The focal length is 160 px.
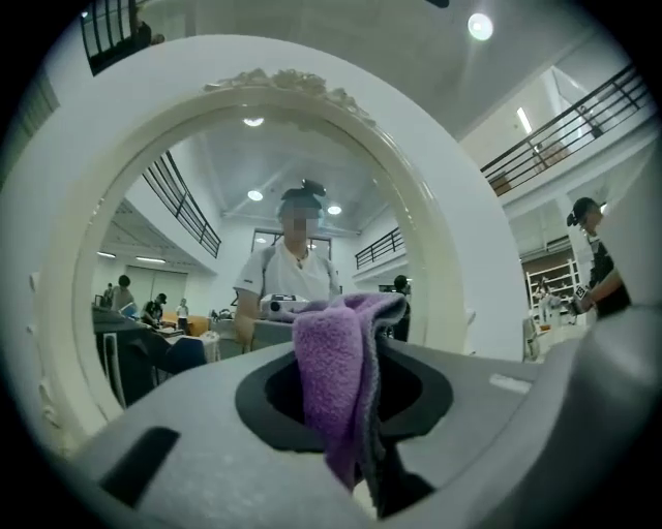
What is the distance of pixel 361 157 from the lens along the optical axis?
0.842 ft

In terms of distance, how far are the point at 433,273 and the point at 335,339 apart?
185 mm

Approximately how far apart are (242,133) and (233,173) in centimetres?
136.3

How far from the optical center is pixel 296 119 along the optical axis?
8.96 inches

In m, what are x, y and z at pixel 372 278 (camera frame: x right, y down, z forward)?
(1.533, 0.641, 6.250)

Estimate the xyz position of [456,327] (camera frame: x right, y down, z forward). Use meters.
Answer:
(0.158, 0.084, 0.166)

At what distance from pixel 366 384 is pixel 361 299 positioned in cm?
5.4

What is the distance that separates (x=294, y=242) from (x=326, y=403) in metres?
0.634

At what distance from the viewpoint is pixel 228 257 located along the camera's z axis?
525.7cm

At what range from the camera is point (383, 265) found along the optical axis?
563.2 centimetres

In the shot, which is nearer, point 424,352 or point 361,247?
point 424,352

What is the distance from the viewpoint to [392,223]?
539.5 cm

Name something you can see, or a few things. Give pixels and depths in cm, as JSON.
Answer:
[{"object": "purple cloth", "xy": [333, 377], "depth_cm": 6.4}]

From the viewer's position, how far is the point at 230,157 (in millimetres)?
3341

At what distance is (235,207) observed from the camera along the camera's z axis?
5.238 meters

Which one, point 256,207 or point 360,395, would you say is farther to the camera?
point 256,207

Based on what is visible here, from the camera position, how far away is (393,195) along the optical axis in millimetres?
245

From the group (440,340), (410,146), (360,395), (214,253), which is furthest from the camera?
(214,253)
